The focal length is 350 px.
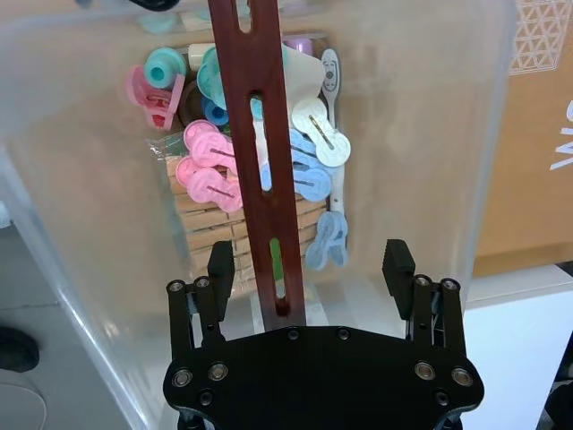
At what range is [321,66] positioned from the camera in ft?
0.788

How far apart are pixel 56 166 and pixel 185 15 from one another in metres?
0.154

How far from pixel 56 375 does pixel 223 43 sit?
128.1 cm

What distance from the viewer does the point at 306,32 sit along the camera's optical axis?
0.829ft

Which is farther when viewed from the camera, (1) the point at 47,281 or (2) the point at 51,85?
(1) the point at 47,281

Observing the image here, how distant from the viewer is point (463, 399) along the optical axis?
10.0cm

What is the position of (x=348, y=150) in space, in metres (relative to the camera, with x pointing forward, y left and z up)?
(0.249, -0.045, 0.046)

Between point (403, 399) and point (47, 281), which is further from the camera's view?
point (47, 281)

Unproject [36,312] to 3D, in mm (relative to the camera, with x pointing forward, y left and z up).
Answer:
(943, 674, -262)

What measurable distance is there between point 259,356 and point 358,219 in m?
0.241

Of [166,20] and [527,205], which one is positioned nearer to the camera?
[166,20]

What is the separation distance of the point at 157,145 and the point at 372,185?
18.9 cm

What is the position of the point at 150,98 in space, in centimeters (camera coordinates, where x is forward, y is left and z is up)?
(23.8, 9.1, 8.0)

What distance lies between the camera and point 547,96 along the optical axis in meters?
0.304

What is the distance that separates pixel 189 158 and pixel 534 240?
375mm

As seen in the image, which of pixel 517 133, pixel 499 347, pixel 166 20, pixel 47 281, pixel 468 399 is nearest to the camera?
pixel 468 399

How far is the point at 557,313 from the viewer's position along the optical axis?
390 mm

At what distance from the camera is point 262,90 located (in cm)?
10.4

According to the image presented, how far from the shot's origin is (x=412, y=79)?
0.282 meters

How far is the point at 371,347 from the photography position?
11.7cm

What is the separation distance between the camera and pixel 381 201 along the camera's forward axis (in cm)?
33.3

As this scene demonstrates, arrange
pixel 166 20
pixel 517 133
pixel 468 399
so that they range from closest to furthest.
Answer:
pixel 468 399, pixel 166 20, pixel 517 133

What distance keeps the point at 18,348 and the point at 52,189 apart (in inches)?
36.60
